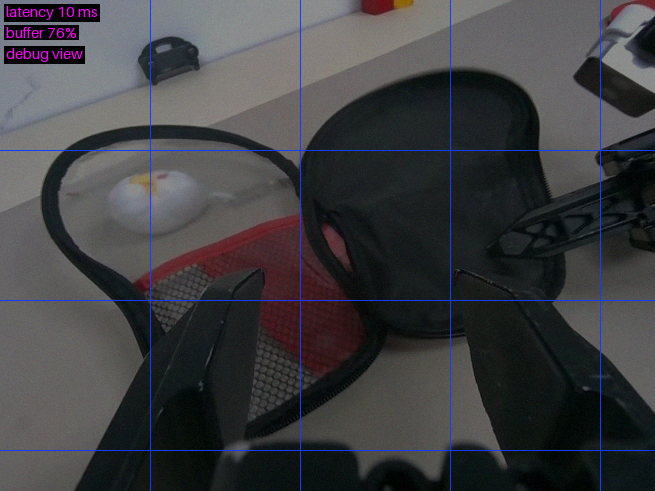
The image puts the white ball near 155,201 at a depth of 282 mm.
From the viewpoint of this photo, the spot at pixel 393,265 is 236 mm away.
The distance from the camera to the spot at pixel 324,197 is 279 mm.
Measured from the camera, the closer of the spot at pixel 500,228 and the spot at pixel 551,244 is the spot at pixel 551,244.
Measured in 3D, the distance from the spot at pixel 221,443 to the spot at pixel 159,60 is 667 mm.
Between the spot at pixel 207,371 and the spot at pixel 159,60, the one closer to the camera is the spot at pixel 207,371.
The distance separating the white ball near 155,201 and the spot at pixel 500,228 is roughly 229 mm.
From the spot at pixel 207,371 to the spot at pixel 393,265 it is 183 mm.
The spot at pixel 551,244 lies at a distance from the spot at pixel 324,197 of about 140 mm.
